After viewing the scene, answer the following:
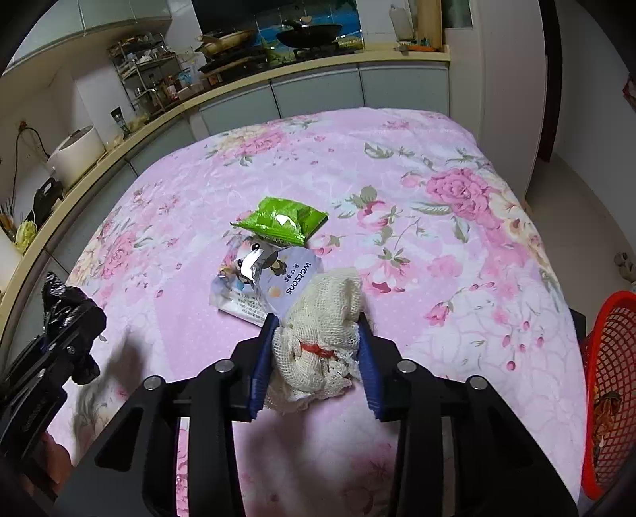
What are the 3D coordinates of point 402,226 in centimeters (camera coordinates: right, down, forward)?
(6.4, -2.6, 17.0)

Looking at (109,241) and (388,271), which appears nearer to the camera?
(388,271)

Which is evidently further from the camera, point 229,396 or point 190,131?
point 190,131

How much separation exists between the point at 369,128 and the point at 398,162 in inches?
4.50

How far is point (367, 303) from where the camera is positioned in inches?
5.63

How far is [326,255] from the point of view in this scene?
17.5cm

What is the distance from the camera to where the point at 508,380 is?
0.282 feet

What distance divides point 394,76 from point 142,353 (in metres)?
1.092

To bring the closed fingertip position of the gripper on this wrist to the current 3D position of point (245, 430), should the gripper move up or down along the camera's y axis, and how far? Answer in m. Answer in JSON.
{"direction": "down", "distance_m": 0.056}

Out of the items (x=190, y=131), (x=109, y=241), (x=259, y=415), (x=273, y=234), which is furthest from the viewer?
(x=190, y=131)

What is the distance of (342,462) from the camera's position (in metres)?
0.087

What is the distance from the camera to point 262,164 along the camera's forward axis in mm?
294

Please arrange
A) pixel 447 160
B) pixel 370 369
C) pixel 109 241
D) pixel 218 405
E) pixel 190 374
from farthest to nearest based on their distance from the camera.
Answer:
1. pixel 109 241
2. pixel 447 160
3. pixel 190 374
4. pixel 370 369
5. pixel 218 405

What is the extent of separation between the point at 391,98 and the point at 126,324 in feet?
3.547

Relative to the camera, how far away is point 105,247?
27.7 centimetres

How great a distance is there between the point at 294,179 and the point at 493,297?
0.701 ft

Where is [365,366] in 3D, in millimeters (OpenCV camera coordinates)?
(19, 41, 87)

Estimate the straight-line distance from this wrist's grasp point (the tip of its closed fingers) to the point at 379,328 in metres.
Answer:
0.035

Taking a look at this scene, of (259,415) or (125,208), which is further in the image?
(125,208)

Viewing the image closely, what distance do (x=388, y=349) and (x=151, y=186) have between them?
0.459 meters

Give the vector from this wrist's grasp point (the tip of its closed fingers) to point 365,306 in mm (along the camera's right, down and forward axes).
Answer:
(29, -10, 13)

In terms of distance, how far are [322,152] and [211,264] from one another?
185 mm

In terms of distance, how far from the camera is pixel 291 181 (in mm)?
248

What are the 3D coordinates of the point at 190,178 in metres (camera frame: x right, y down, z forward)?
(-0.193, -0.128, 0.328)

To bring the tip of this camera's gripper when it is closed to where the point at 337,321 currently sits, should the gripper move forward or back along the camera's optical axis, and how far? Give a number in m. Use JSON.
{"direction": "back", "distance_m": 0.029}

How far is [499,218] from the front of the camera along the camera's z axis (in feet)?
0.509

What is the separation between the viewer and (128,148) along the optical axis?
1.937ft
